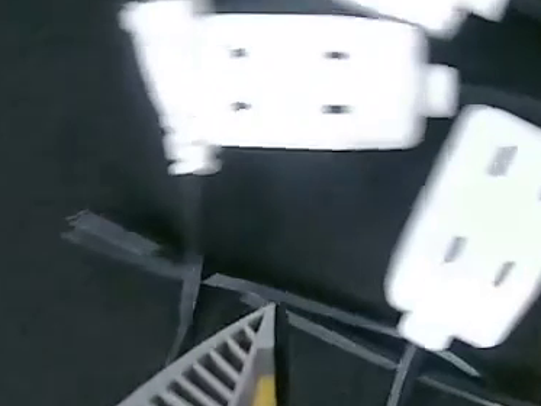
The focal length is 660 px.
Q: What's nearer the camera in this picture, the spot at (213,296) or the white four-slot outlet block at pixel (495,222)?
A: It looks like the white four-slot outlet block at pixel (495,222) is nearer.
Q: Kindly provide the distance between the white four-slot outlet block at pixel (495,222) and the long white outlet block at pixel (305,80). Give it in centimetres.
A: Straight line: 5.2 cm.
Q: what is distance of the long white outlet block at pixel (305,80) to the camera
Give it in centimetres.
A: Looks like 14.8 cm.
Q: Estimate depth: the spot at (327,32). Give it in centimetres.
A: Close to 14.7 cm.
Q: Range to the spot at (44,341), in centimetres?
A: It's about 19.0 cm away.
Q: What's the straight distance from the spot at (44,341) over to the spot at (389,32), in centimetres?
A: I'd say 12.6 cm.
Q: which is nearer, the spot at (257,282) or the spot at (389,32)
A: The nearer one is the spot at (389,32).
